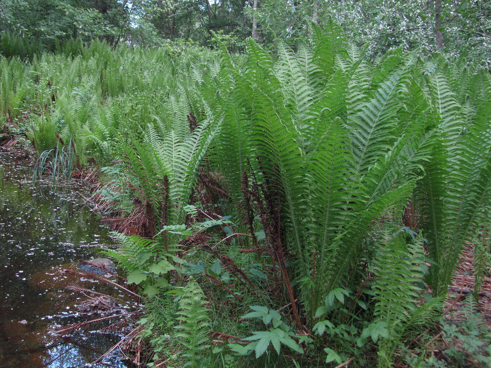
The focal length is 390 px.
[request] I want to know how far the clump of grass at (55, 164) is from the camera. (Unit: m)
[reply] 3.93 m
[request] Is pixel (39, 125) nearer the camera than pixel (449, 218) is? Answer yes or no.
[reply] No
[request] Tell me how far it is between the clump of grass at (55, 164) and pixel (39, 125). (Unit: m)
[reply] 0.70 m
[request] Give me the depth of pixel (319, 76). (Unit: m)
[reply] 2.43 m
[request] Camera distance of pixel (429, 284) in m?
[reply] 2.10 m
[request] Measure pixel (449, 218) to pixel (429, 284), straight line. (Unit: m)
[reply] 0.37 m
